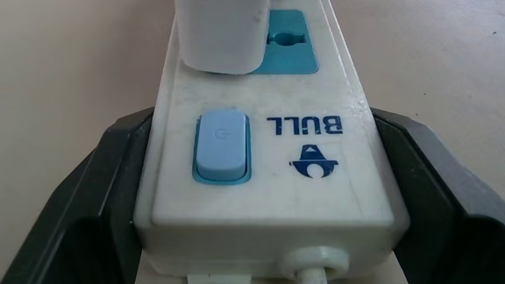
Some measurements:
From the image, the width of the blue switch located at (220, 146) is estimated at 0.012 m.
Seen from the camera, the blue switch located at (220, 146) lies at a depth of 0.079 m.
